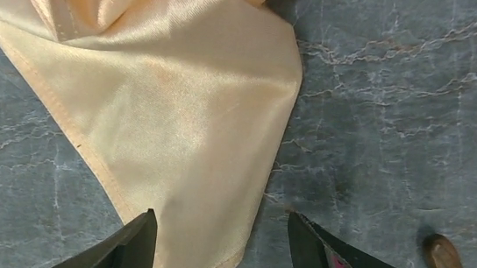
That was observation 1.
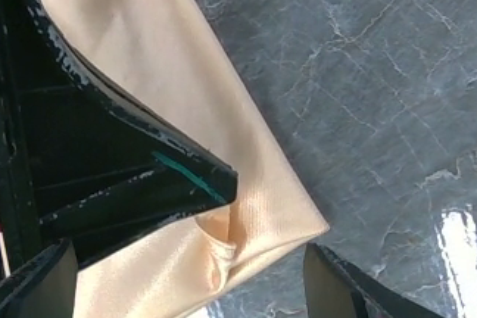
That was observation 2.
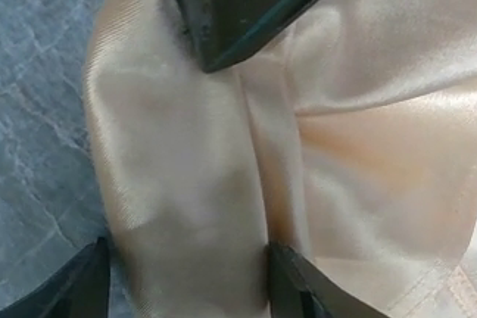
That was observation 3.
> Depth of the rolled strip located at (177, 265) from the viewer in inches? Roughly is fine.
Looks like 6 inches.
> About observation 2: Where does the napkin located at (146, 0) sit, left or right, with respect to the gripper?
I'm going with left.
